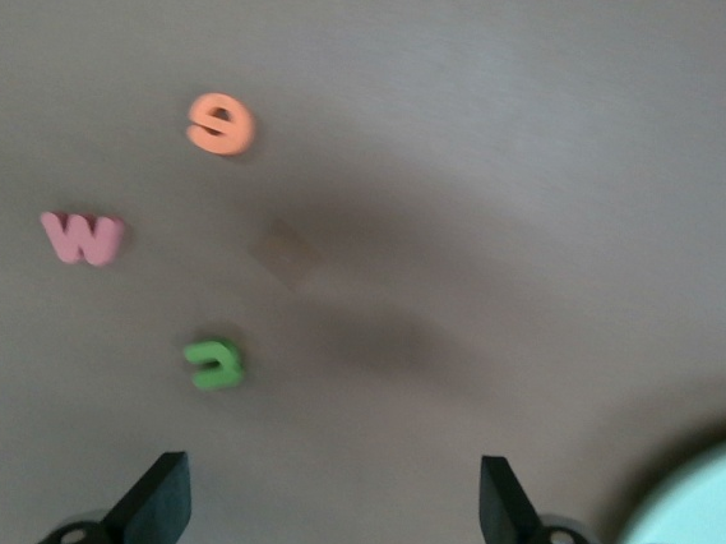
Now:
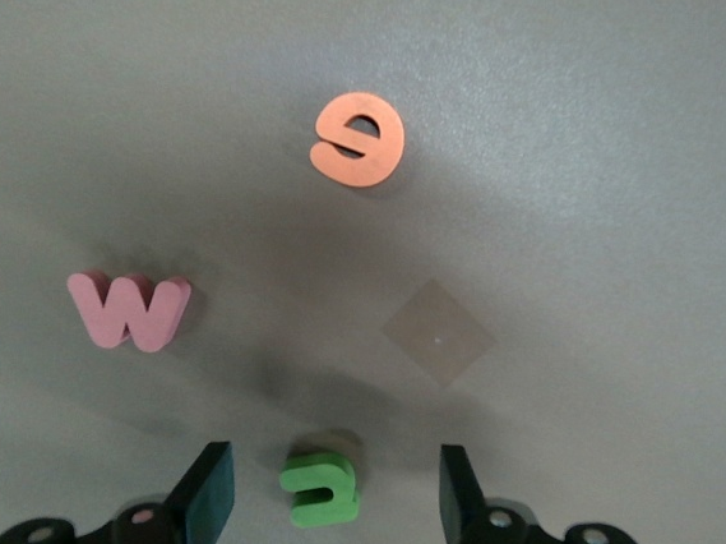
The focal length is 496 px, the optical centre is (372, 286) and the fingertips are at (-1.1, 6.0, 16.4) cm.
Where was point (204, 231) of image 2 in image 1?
[129, 184]
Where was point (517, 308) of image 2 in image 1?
[336, 234]
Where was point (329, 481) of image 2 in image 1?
[218, 355]
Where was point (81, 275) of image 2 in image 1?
[49, 213]
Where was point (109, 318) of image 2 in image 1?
[69, 243]
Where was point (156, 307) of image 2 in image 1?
[100, 236]
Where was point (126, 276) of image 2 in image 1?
[79, 214]
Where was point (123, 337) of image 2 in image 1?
[78, 256]
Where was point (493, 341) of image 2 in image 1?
[321, 257]
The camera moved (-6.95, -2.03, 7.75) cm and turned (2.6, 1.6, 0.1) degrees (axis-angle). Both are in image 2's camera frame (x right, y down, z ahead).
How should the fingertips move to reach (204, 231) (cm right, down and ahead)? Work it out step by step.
Match in image 1: (129, 184)
Lens distortion: small
Corrected for the turn = (129, 184) rotated by (-2.6, -1.6, -0.1) degrees = (114, 206)
Disparity in x = 114 − 204 = -90 px
Pixels from centre = 114 − 372 = -258 px
Depth = (focal length × move right − pixels from centre × move ahead) ÷ disparity = (496 × (-6.95) − (-258) × 7.75) ÷ (-90) = (-3447.2 − (-1999.5)) ÷ (-90) = -1447.7 ÷ (-90) = 16.1 cm
Right of the camera = (x − centre x) × depth ÷ focal length = (204 − 372) × 16.1 ÷ 496 = -5.5 cm
Down from the camera = (y − centre y) × depth ÷ focal length = (231 − 286) × 16.1 ÷ 496 = -1.8 cm
Offset = (right, down, depth) − fingertips = (-5.5, -1.8, 16.1) − (-1.1, 6.0, 16.4) = (-4.4, -7.8, -0.3) cm
Between the fingers? no
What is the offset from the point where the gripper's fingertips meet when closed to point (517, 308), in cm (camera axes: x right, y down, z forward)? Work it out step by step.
Match in image 1: (336, 234)
Lens distortion: small
Corrected for the turn = (336, 234) rotated by (-2.6, -1.6, -0.1) degrees = (322, 257)
Disparity in x = 322 − 517 = -195 px
Pixels from centre = 322 − 372 = -50 px
Depth = (focal length × move right − pixels from centre × move ahead) ÷ disparity = (496 × (-6.95) − (-50) × 7.75) ÷ (-195) = (-3447.2 − (-387.5)) ÷ (-195) = -3059.7 ÷ (-195) = 15.7 cm
Right of the camera = (x − centre x) × depth ÷ focal length = (517 − 372) × 15.7 ÷ 496 = 4.6 cm
Down from the camera = (y − centre y) × depth ÷ focal length = (308 − 286) × 15.7 ÷ 496 = 0.7 cm
Offset = (right, down, depth) − fingertips = (4.6, 0.7, 15.7) − (-1.1, 6.0, 16.4) = (5.7, -5.3, -0.7) cm
Between the fingers? no
